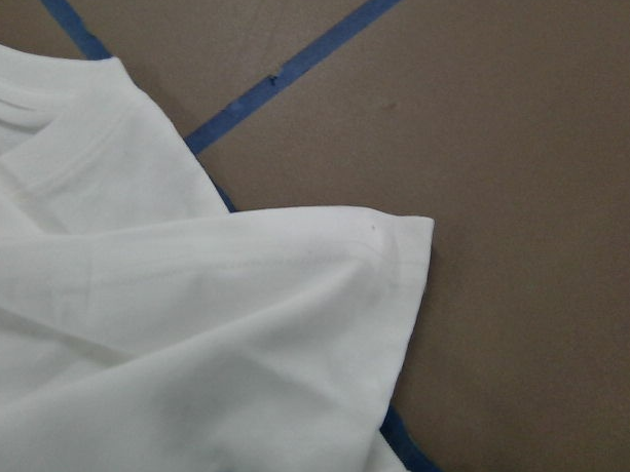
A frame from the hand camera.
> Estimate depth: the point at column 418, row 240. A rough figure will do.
~0.17 m
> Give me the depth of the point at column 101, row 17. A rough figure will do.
~0.22 m
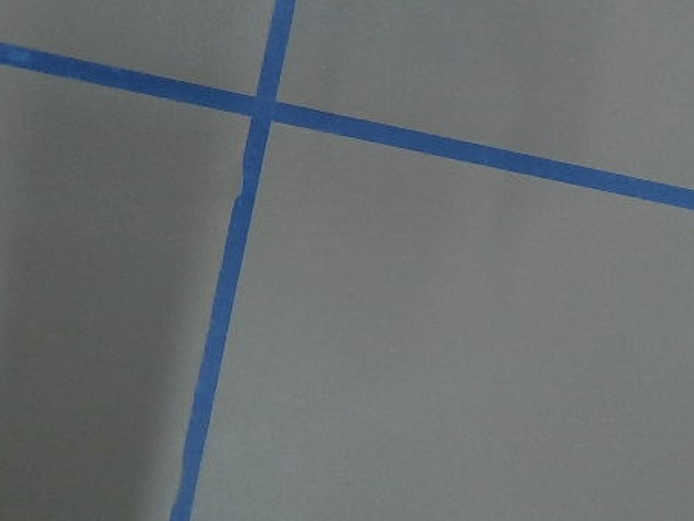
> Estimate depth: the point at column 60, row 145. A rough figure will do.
~0.34 m
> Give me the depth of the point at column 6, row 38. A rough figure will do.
~0.34 m
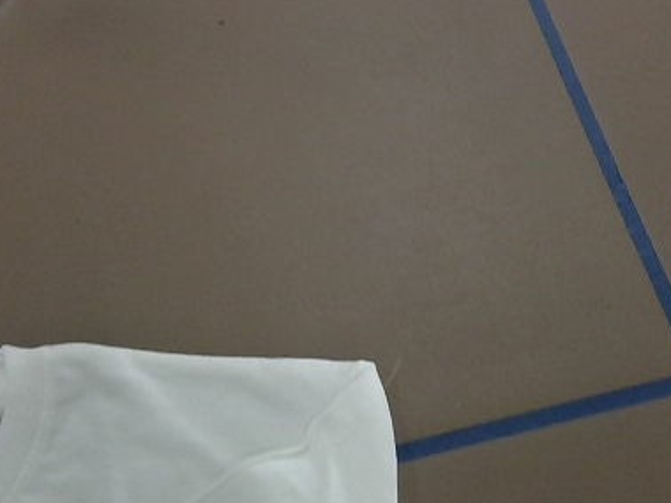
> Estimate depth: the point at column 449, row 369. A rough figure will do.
~0.44 m
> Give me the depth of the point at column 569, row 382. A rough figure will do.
~0.43 m
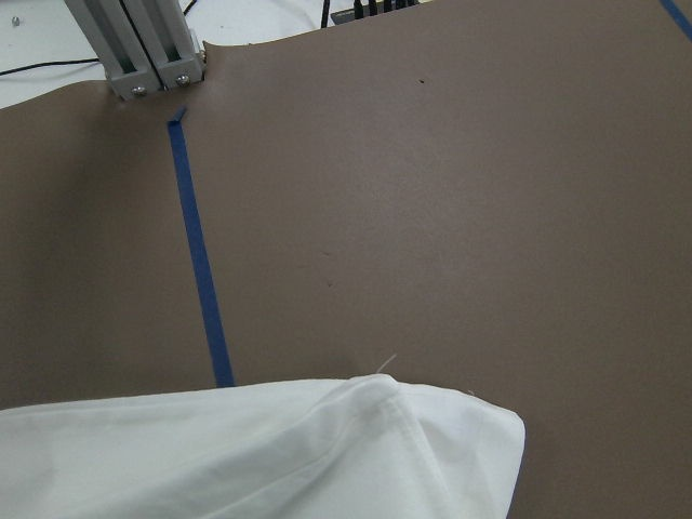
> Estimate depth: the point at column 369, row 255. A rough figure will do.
~0.32 m
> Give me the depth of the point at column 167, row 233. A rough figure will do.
~0.33 m
